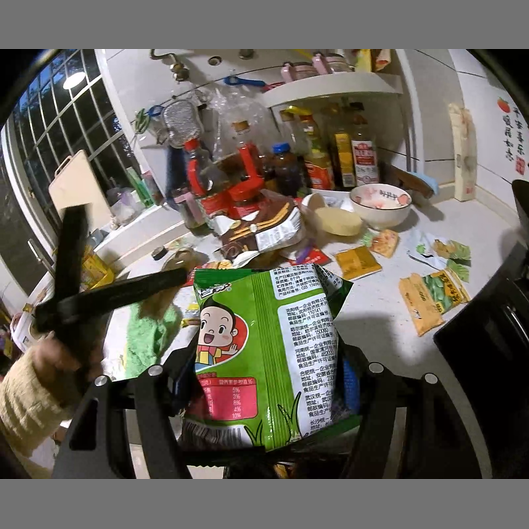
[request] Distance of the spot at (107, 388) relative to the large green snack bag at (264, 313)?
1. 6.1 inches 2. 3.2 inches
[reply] 2
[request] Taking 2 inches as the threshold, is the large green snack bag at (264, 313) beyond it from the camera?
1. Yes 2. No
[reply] 1
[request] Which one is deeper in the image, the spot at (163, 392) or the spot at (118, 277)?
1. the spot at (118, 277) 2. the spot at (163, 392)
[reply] 1
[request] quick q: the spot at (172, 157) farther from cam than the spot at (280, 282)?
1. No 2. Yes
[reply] 2
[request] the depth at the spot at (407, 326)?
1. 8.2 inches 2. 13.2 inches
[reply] 1
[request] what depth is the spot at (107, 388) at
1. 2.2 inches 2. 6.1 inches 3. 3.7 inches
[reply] 1
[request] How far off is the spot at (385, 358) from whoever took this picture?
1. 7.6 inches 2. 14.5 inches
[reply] 1
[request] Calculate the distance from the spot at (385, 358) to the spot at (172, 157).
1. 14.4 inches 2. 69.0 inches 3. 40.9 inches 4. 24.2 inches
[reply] 4
